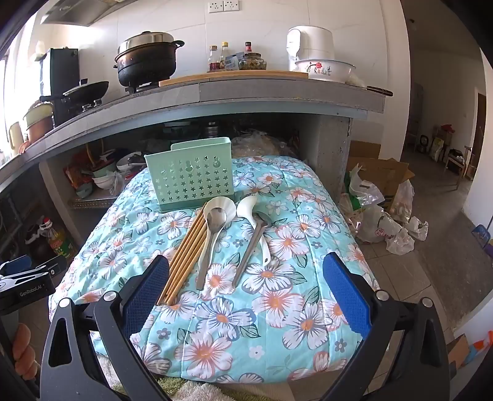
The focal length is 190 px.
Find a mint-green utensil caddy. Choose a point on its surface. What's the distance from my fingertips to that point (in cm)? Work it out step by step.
Where the fingertips would meet: pixel (245, 256), depth ≈ 12.9 cm
Mint-green utensil caddy: pixel (194, 173), depth ≈ 38.6 cm
Forward = object depth - fingertip depth = 38.6 - 12.9 = 25.7 cm
Right of the fingertips ≈ -10.7 cm
Down from the fingertips ≈ -10.1 cm
Total distance = sqrt(forward^2 + right^2 + down^2) = sqrt(25.7^2 + (-10.7)^2 + (-10.1)^2) = 29.6 cm
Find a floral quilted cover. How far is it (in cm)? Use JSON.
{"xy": [279, 328], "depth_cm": 19.5}
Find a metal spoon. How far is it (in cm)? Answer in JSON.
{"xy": [216, 217], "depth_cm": 35.3}
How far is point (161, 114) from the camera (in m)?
0.52
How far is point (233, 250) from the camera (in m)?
0.31
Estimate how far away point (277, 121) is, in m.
0.98
